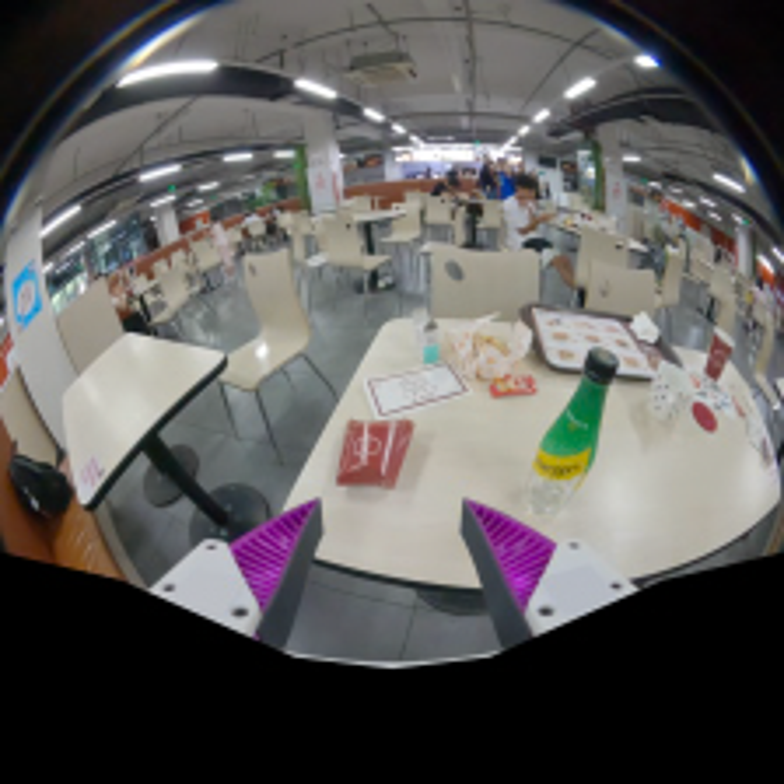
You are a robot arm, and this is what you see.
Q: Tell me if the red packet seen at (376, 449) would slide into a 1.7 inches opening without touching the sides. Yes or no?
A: No
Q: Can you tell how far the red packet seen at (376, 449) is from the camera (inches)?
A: ~15.0 inches
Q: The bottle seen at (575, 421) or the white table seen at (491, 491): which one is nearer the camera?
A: The bottle
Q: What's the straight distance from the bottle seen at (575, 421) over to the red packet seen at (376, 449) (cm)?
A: ~23.8 centimeters
